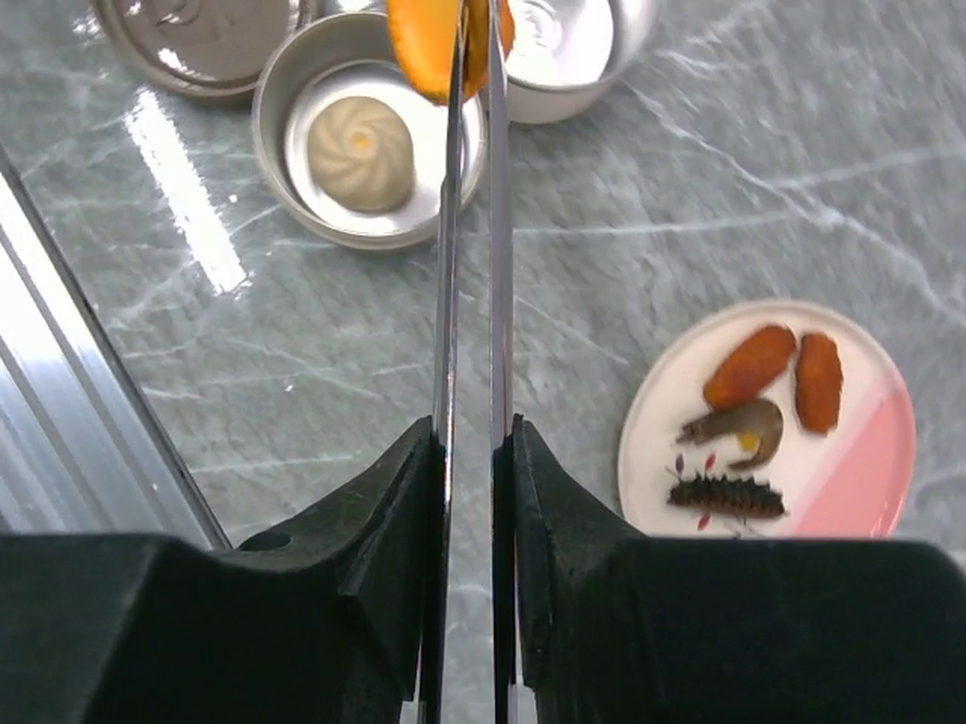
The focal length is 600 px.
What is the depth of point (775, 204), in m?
0.383
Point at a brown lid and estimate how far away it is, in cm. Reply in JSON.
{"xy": [203, 49], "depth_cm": 31.9}
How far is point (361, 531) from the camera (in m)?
0.079
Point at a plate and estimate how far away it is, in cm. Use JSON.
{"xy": [842, 481], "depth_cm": 39.7}
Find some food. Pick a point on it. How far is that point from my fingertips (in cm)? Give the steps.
Where the fingertips would meet: at (472, 432), depth ≈ 14.9 cm
Food: at (820, 377), depth ≈ 37.3 cm
Forward = object depth - fingertip depth = 37.3 - 14.9 = 22.4 cm
Right of the fingertips ≈ 21.2 cm
Down from the fingertips ≈ -0.6 cm
Total distance = √(forward² + right² + down²) = √(22.4² + 21.2² + (-0.6)²) = 30.8 cm
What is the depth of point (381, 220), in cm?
34.2
